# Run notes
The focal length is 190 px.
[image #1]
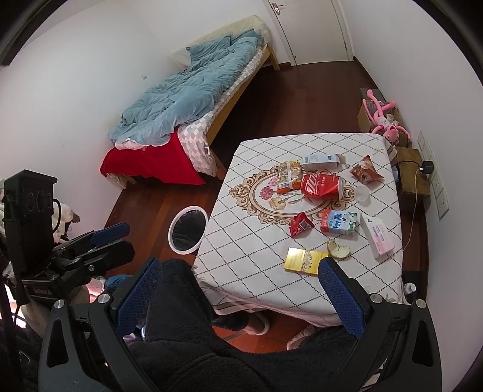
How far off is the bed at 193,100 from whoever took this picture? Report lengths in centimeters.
about 92.2 cm
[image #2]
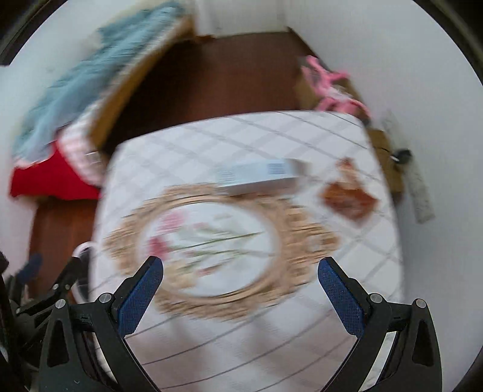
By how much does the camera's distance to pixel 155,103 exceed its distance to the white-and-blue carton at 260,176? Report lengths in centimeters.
about 89.8 cm
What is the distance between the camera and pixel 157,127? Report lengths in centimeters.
about 102.4 cm
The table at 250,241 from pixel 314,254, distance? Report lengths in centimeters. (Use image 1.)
about 18.0 cm
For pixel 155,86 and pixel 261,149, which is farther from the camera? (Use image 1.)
pixel 155,86
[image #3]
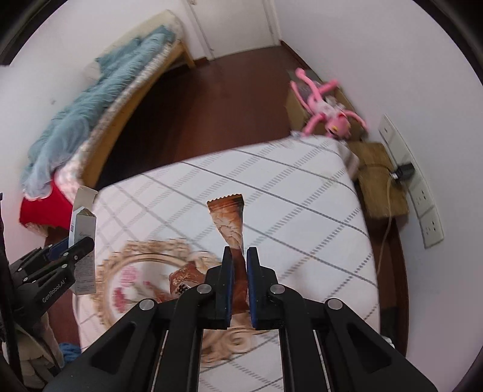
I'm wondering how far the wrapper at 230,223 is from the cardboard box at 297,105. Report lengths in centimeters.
about 80.8 cm
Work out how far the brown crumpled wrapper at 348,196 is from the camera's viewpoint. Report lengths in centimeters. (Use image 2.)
about 23.4 cm
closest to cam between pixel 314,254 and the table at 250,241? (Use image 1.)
pixel 314,254
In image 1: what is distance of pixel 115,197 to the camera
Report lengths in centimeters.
about 189.0 cm
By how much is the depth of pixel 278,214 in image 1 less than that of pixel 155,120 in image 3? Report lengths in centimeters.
82.9 cm
